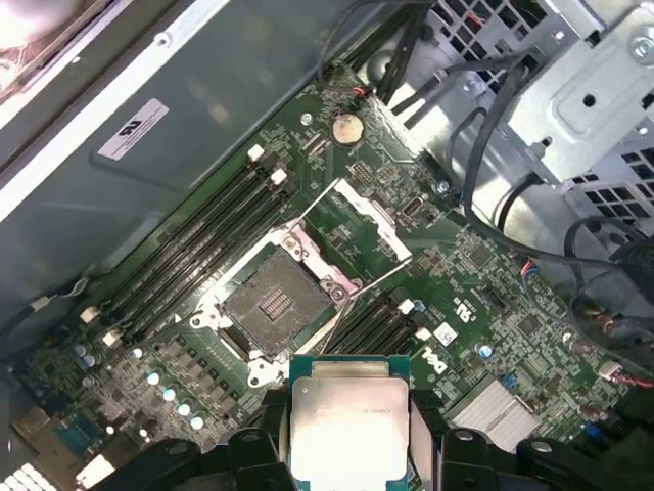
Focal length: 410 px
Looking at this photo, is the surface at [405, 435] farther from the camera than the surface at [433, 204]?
No.
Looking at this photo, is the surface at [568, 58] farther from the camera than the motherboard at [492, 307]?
No.
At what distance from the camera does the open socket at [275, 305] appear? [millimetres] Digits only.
270
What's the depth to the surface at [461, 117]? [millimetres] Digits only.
285
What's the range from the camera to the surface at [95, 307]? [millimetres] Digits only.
258
